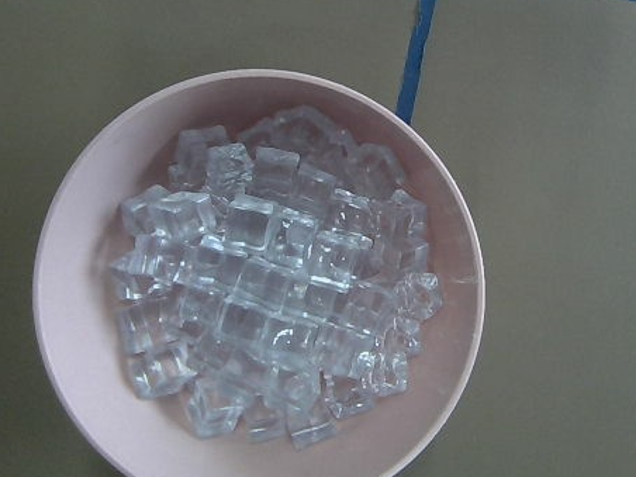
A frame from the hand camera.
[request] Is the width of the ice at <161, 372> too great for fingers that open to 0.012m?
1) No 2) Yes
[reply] 2
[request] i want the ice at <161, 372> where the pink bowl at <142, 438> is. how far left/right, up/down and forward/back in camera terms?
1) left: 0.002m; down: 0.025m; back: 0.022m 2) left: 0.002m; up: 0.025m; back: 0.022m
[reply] 1
